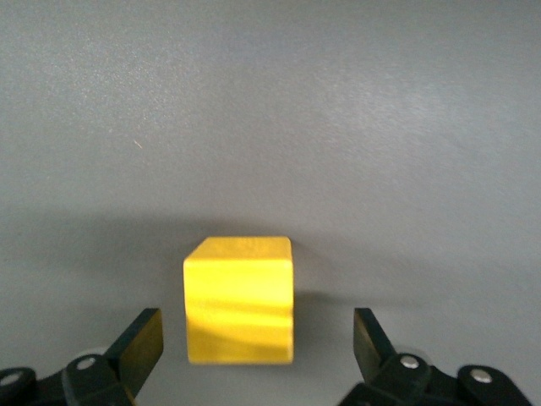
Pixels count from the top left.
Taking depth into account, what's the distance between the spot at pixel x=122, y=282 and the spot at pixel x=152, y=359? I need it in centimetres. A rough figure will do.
7
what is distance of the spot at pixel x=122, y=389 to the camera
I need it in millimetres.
88
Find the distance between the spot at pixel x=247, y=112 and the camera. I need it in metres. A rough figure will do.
0.19
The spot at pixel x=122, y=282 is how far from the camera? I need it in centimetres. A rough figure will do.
20
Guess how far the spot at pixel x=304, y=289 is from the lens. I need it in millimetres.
198
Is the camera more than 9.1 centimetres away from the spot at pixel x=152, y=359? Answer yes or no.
Yes
